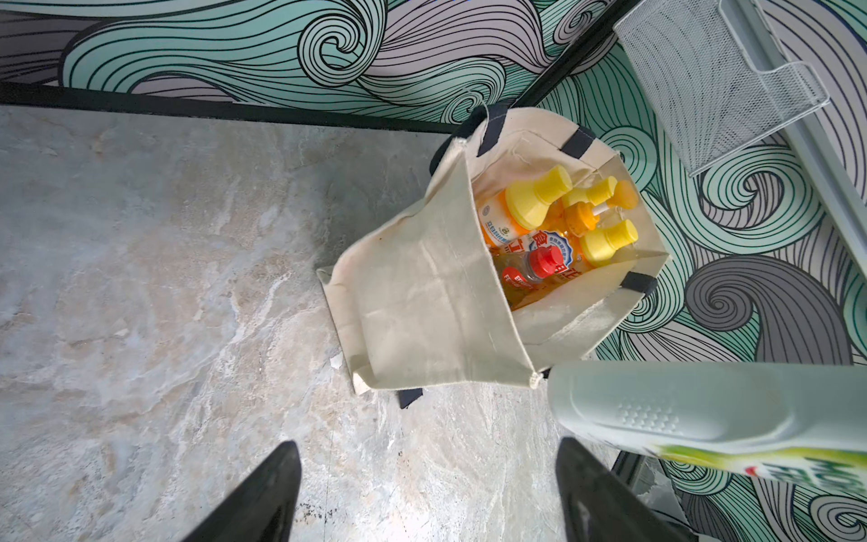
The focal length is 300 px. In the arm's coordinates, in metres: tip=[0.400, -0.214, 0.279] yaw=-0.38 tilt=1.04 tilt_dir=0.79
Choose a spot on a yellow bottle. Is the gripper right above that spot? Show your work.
Yellow bottle: pixel (513, 213)
Going straight down, the gripper lands at: (277, 440)
Gap right in the picture ≈ 0.169 m
Gap up in the picture ≈ 0.206 m
Picture right, in the arm's axes = (cos(yaw), sin(yaw)) = (cos(-0.38), sin(-0.38)) = (0.929, -0.371)
Picture up, in the arm's axes = (-sin(yaw), cos(yaw)) = (0.371, 0.929)
Move = gap right × picture right + gap up × picture up = 0.169 × (0.929, -0.371) + 0.206 × (0.371, 0.929) = (0.233, 0.129) m
New position = tip + move = (0.400, -0.214) + (0.233, 0.129) = (0.633, -0.085) m
Length of the move = √(0.233² + 0.129²) = 0.266 m
Lined up (within 0.02 m)? 0.266 ≥ 0.02, so no
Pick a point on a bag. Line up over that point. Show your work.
Bag: pixel (426, 322)
Going straight down, the gripper lands at: (277, 440)
Gap right in the picture ≈ 0.069 m
Gap up in the picture ≈ 0.079 m
Picture right, in the arm's axes = (cos(yaw), sin(yaw)) = (cos(-0.38), sin(-0.38)) = (0.929, -0.371)
Picture up, in the arm's axes = (-sin(yaw), cos(yaw)) = (0.371, 0.929)
Move = gap right × picture right + gap up × picture up = 0.069 × (0.929, -0.371) + 0.079 × (0.371, 0.929) = (0.093, 0.048) m
New position = tip + move = (0.400, -0.214) + (0.093, 0.048) = (0.493, -0.166) m
Length of the move = √(0.093² + 0.048²) = 0.105 m
Lined up before the move (within 0.02 m)? 0.105 ≥ 0.02, so no
